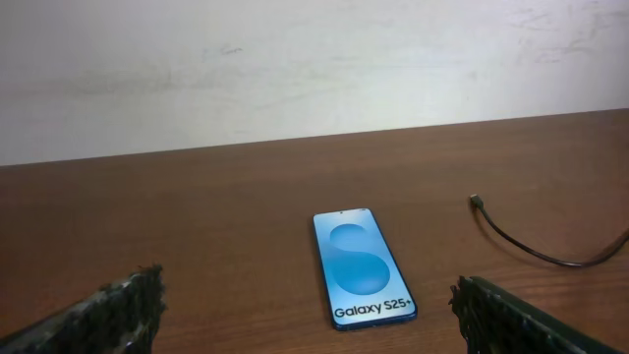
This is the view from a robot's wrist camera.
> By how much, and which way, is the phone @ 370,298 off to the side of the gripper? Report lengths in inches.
2.0 inches right, more or less.
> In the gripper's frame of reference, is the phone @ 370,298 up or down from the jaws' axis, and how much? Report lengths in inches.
Move the gripper 6.2 inches down.
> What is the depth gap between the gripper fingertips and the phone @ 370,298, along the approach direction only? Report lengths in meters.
I'd say 0.145 meters.
